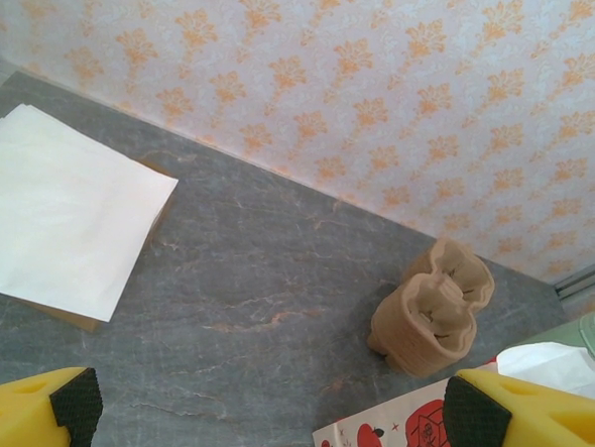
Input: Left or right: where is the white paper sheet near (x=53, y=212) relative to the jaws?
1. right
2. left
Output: 2
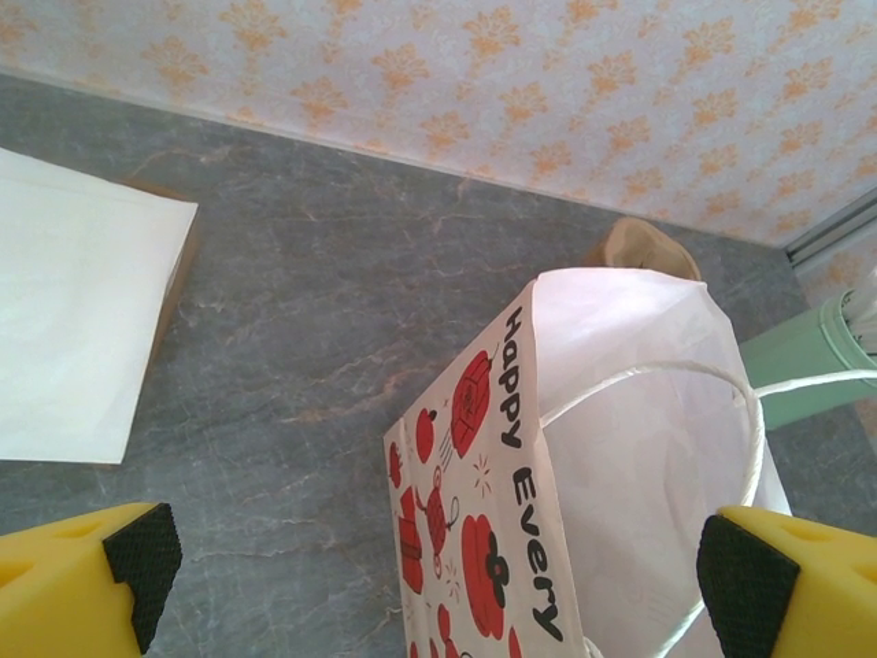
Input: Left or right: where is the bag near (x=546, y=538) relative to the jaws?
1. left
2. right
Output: 2
